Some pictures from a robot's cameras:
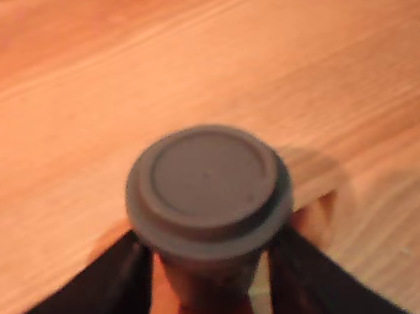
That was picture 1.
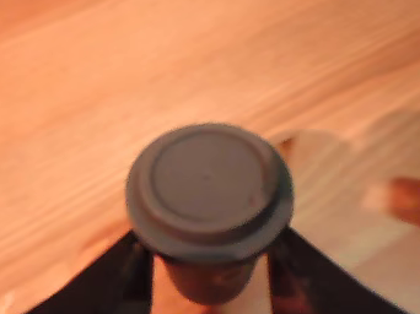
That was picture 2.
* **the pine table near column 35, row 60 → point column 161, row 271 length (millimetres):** 95
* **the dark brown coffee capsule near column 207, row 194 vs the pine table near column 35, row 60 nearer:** dark brown coffee capsule
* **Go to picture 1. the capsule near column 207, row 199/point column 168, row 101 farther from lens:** point column 168, row 101
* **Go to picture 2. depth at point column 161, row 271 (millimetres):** 170
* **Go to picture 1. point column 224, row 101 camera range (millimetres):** 190
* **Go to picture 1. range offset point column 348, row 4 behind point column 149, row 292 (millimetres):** 100
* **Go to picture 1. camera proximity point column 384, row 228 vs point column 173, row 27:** point column 384, row 228
